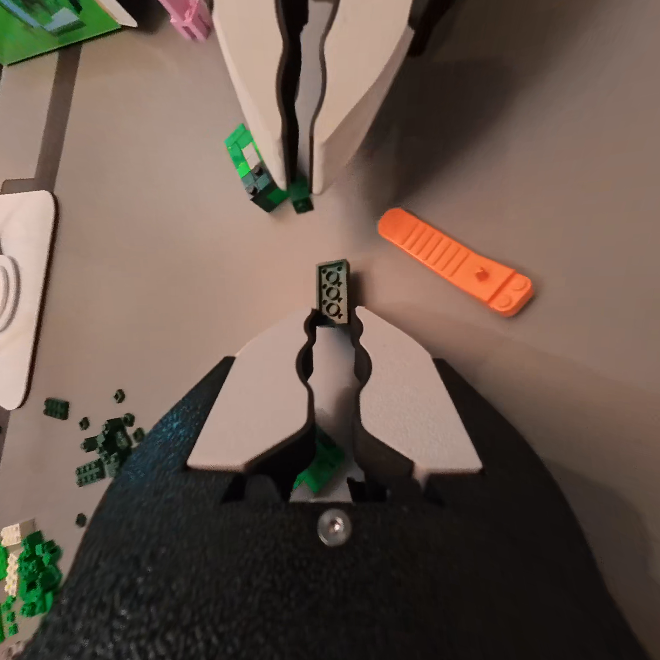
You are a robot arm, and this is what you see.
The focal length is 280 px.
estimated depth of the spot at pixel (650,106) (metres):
0.11
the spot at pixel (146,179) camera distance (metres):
0.23
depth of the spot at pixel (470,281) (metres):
0.12
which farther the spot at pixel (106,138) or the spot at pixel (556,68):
spot at pixel (106,138)
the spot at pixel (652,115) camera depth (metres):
0.10
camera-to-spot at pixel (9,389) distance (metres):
0.29
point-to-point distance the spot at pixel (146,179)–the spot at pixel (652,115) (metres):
0.30
